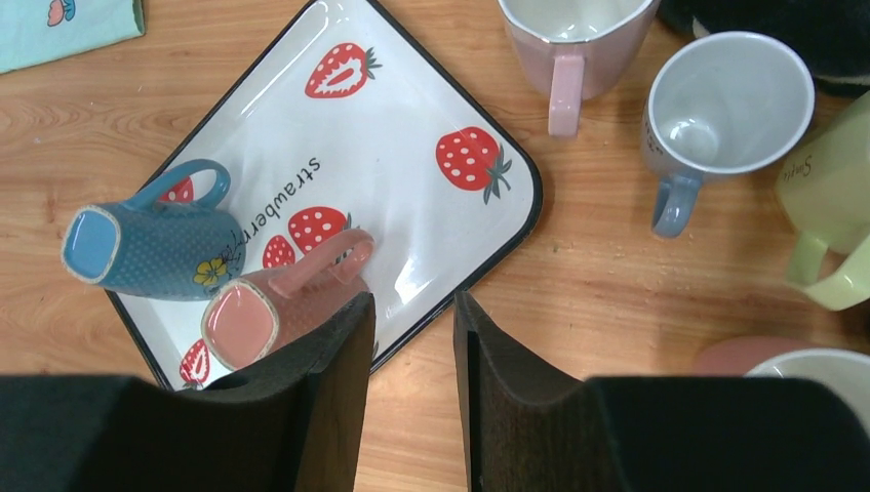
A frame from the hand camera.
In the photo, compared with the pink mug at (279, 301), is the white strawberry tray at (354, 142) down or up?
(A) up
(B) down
A
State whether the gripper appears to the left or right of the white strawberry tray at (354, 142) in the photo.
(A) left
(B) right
B
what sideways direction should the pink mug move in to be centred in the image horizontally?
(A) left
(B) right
B
